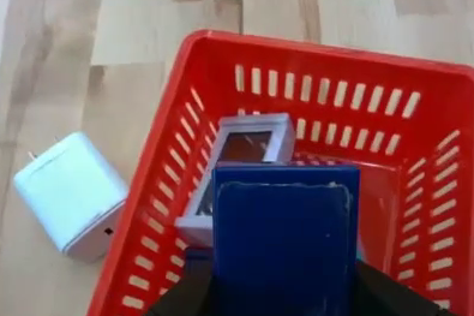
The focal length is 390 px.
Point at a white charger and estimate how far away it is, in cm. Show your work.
Pixel: (71, 185)
Opposite edges: (42, 224), (117, 172)
Span in pixels = √((117 - 42)² + (224 - 172)²) = 91 px
Actual span ≈ 3.7 cm
Distance from the camera = focal length · actual span / span in pixels = 390 · 3.7 / 91 = 15.9 cm
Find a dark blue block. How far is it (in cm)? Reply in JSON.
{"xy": [285, 204], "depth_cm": 8.7}
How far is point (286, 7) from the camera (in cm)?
22.5
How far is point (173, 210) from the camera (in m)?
0.151
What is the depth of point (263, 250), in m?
0.089
